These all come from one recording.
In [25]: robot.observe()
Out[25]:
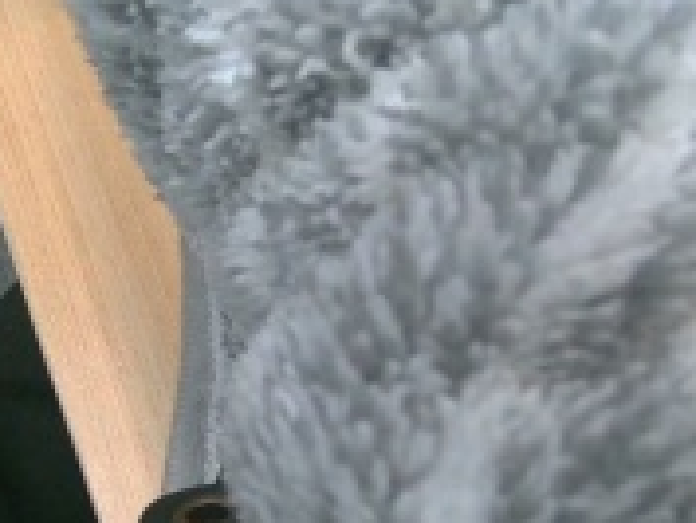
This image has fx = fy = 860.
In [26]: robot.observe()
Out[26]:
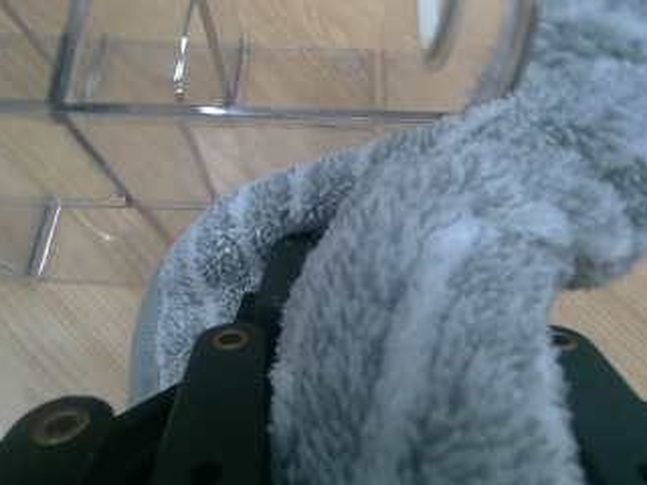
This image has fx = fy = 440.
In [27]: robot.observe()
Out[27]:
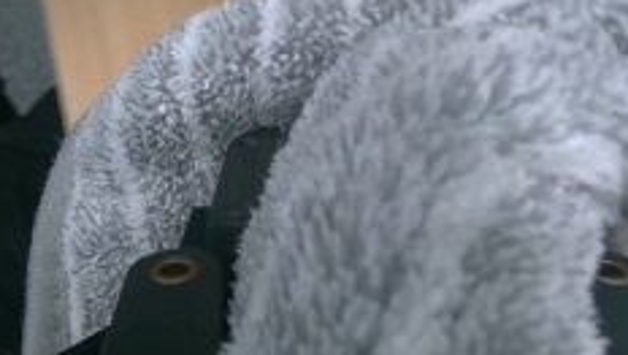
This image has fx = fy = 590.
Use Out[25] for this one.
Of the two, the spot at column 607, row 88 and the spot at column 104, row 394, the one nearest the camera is the spot at column 607, row 88.
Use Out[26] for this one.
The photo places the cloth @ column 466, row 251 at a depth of 6.6 cm.
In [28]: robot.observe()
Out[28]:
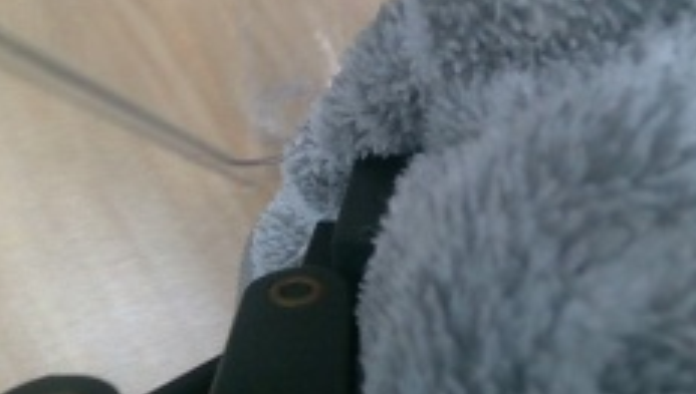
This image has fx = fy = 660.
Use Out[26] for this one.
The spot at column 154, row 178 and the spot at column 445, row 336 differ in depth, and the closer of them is the spot at column 445, row 336.
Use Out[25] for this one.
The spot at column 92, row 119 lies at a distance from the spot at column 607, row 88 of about 23.4 cm.
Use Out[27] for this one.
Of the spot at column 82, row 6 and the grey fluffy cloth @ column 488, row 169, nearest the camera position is the grey fluffy cloth @ column 488, row 169.
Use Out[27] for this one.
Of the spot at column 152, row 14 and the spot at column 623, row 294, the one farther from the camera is the spot at column 152, row 14.
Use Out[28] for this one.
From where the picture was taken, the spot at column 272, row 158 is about 14.4 cm away.
